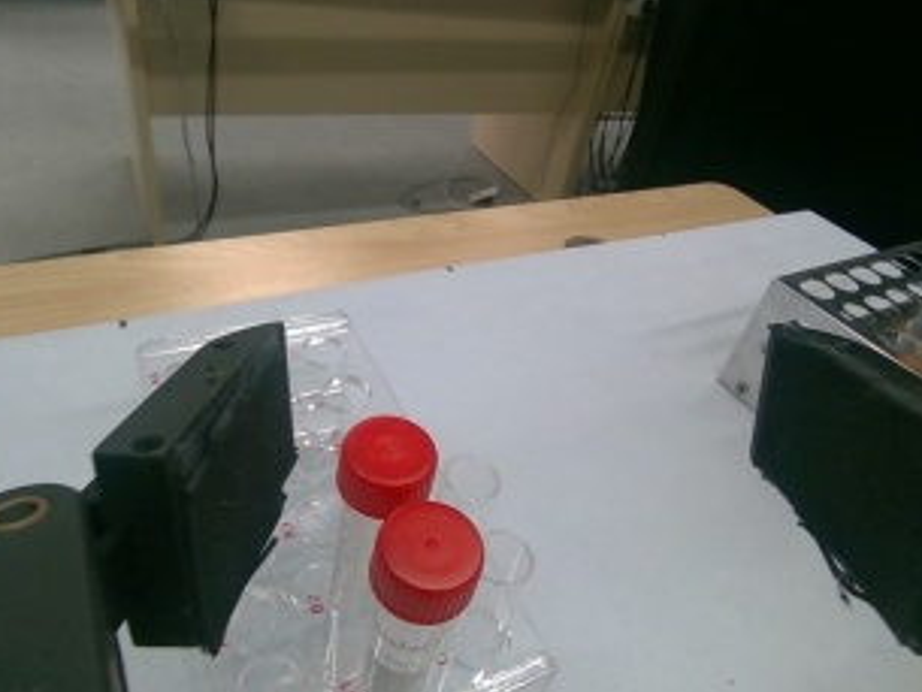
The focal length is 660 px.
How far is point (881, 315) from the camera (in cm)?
33.2
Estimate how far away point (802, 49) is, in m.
1.169
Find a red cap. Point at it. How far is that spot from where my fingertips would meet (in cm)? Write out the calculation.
Where the fingertips would meet: at (513, 364), depth ≈ 11.2 cm
Red cap: at (427, 557), depth ≈ 12.1 cm
Forward = object depth − fingertip depth = 12.1 − 11.2 = 0.9 cm
Right of the fingertips ≈ -1.5 cm
Down from the fingertips ≈ 3.6 cm
Total distance = √(forward² + right² + down²) = √(0.9² + (-1.5)² + 3.6²) = 4.0 cm
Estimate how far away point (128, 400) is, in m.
0.305
